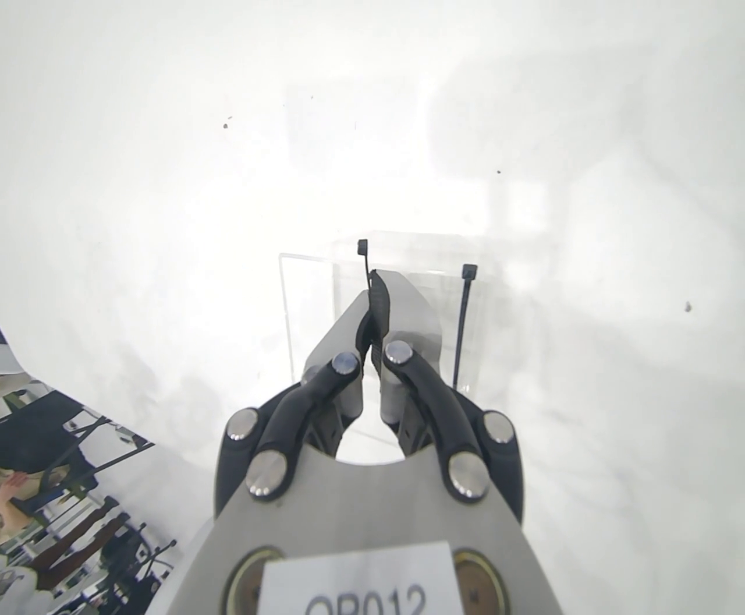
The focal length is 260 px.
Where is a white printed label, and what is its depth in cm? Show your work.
Pixel: (357, 577)
Opposite edges: (262, 578), (456, 578)
Size in pixels = 456 - 262 = 194 px
Physical size ~ 3.5 cm
Depth = focal length * physical size / size in pixels = 260 * 3.5 / 194 = 4.7 cm
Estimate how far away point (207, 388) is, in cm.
25.5
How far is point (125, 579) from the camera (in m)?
2.84
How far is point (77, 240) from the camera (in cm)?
25.1
